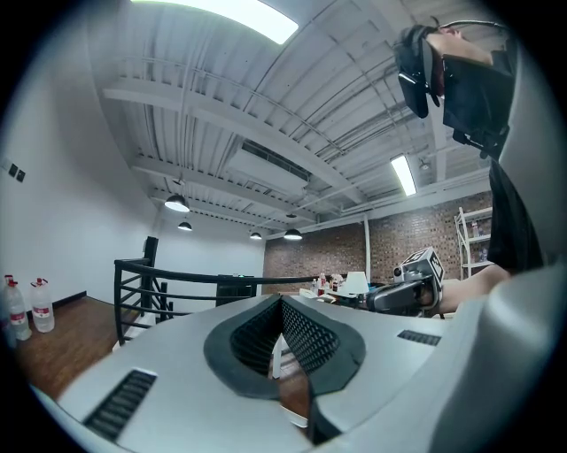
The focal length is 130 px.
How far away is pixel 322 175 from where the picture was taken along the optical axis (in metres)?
2.248

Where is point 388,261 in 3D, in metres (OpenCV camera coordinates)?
(2.549, 0.885, 2.685)

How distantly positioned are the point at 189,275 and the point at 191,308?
14.488 ft

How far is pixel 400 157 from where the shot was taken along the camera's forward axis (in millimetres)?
1301

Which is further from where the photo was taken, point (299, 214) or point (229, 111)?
point (299, 214)

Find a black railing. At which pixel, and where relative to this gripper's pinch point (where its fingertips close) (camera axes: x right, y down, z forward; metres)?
(182,277), offset (-0.933, 0.429, 0.901)

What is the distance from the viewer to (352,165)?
2232 mm

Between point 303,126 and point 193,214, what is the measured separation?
512.2 centimetres

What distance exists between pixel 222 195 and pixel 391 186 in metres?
4.544

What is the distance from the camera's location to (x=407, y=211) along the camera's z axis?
8.401 ft

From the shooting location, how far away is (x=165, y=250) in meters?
3.986

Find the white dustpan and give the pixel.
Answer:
[276, 357]

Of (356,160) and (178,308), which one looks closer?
(356,160)

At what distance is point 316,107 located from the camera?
1.322 meters

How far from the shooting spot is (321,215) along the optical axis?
462.6 centimetres

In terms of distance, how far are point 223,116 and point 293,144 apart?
3.419 ft

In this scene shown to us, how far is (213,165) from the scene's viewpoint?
2.484 metres

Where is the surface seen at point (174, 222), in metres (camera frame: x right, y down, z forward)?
(-4.224, -0.095, 4.357)

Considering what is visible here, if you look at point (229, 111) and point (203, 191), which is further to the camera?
point (203, 191)
